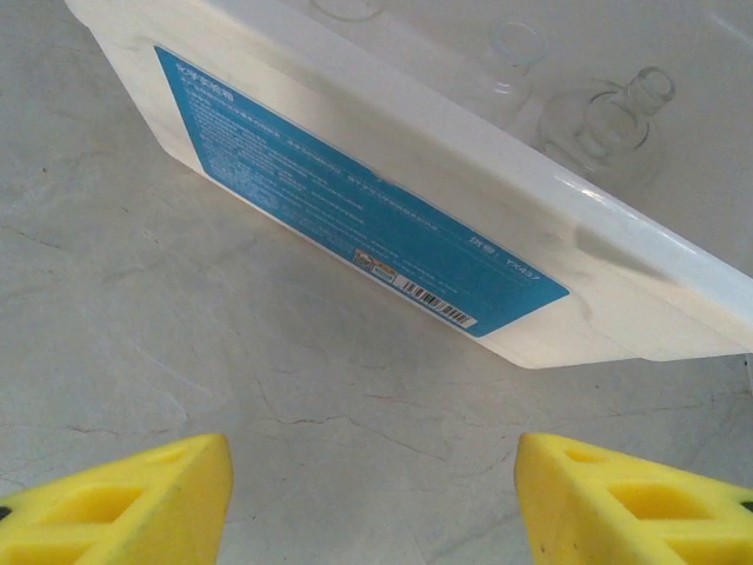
A vertical line starts at the photo's centre and slides sideways. To cross the flask at pixel x=600, y=118 before reaching a side edge, which way should it slide, right or left?
Answer:
Right
Should a hand pushing the flask at pixel x=600, y=118 toward the gripper rest on its right side, camera's view?
Answer:
Yes
Measuring sideways from the tub at pixel x=612, y=318, which edge of the frame, left or right, could a ruler reach only in the longest distance?
Answer:
Left
Facing the same way as the lens, would the tub at pixel x=612, y=318 be off to your right or left?
Answer:
Right
